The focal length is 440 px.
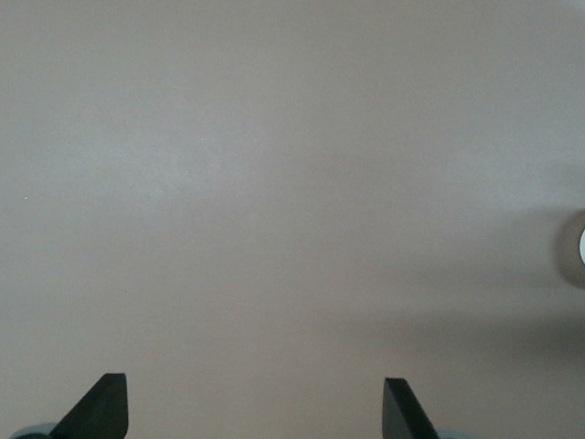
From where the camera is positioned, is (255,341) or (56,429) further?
(255,341)

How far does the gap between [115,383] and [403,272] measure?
1.810ft

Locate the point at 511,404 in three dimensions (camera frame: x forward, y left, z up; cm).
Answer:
(64.0, -32.7, -27.7)

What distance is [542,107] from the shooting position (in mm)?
635

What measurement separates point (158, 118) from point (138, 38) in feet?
0.395

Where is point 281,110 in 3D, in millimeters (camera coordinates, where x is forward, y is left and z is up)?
(643, 17, 159)

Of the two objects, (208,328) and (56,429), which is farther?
(208,328)

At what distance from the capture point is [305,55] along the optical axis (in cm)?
64.0

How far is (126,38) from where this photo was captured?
645 mm

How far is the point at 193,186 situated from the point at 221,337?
0.230 meters

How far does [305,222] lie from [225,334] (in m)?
0.208

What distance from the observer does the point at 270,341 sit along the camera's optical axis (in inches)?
25.53

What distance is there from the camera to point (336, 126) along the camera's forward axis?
2.104 feet

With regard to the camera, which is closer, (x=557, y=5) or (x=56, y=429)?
(x=56, y=429)

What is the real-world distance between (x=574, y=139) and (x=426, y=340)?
36.0 centimetres

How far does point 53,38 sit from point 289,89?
36.0cm

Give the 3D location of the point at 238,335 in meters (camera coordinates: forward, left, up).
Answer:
(0.650, 0.082, -0.175)

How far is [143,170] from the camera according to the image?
2.127 feet

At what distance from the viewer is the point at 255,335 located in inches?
25.54

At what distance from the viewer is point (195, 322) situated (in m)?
0.651

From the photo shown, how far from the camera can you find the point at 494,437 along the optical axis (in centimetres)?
64.1
